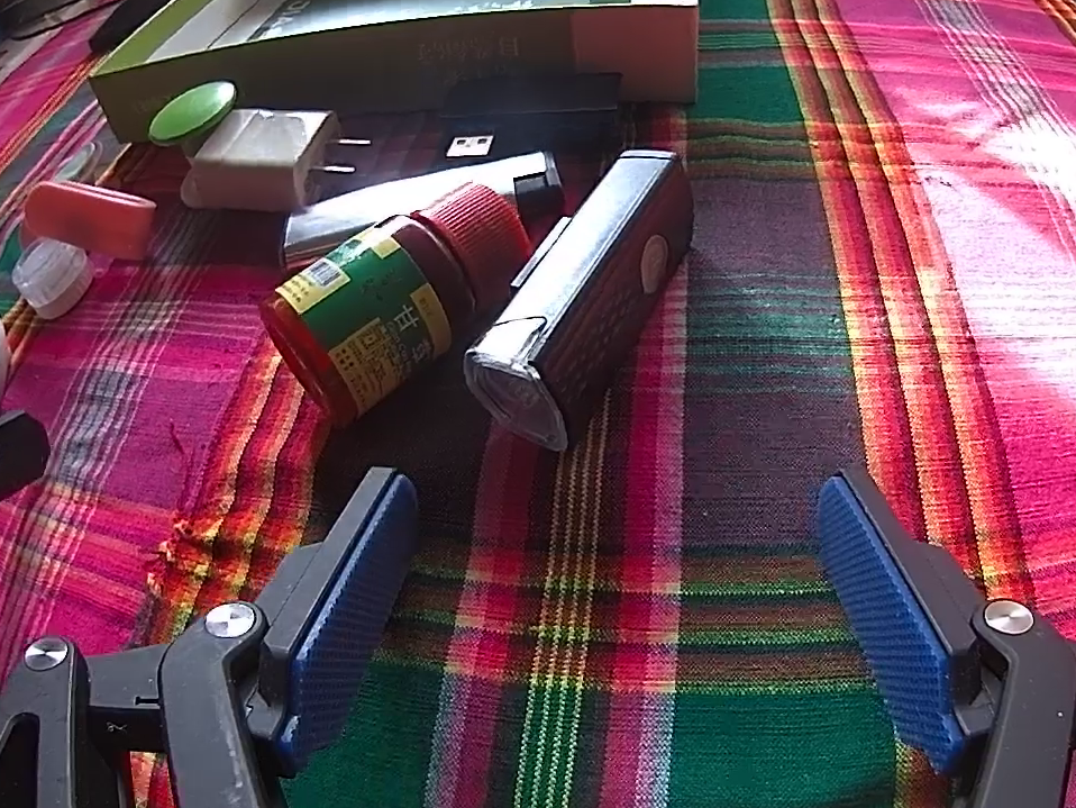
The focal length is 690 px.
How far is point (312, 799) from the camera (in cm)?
8.9
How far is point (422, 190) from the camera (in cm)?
17.7
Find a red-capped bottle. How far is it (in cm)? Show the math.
Position in the image: (376, 310)
Edge pixels: (350, 238), (439, 356)
Span in the image = √((439 - 350)² + (356 - 238)²) = 148 px
Real span ≈ 3.0 cm
Depth = focal length · real span / span in the image = 690 · 3.0 / 148 = 14.0 cm
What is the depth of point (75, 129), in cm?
26.6
